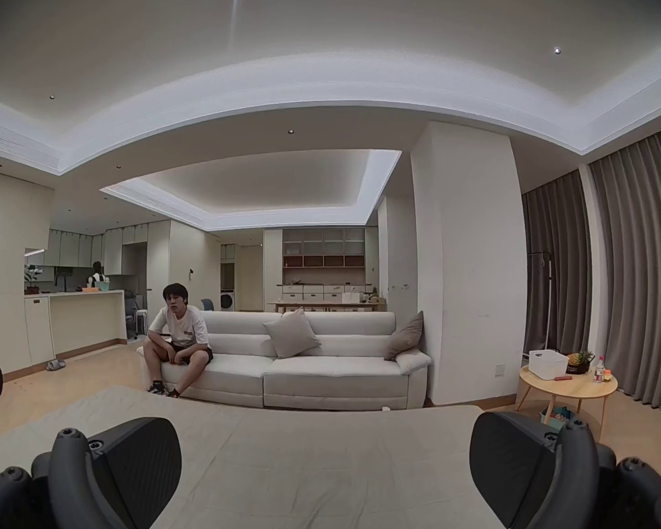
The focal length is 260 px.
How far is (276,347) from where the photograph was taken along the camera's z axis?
7.581 ft

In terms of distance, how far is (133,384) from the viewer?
2.059 meters

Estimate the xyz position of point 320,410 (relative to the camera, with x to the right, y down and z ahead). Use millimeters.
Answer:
(-76, 1152, 1839)

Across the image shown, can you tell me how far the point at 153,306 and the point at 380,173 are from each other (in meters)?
4.974

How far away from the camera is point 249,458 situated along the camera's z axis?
2.163ft

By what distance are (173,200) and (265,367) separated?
13.257ft

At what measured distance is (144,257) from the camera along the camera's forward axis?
16.528 ft

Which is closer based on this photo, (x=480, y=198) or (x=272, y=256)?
(x=480, y=198)

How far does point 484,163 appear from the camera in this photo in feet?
6.009

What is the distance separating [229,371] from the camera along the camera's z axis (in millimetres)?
1946

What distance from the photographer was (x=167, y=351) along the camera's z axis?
1957 mm

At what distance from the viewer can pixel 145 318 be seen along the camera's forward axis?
14.833 feet

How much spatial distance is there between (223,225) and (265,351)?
174.81 inches

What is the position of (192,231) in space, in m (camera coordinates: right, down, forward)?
(-3.246, -0.850, 5.578)

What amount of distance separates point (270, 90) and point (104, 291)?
3.937m

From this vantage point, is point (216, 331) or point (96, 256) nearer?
point (216, 331)

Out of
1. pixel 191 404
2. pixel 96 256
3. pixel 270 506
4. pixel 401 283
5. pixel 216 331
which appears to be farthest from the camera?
pixel 96 256

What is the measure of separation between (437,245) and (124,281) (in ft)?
20.863

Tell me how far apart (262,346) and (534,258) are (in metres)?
3.706

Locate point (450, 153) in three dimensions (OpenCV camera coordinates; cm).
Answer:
(95.6, -90.6, 184.6)

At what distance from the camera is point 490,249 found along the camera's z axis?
1.779 m

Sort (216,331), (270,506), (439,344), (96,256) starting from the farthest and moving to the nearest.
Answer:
(96,256) > (216,331) > (439,344) > (270,506)

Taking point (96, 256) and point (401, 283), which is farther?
point (96, 256)
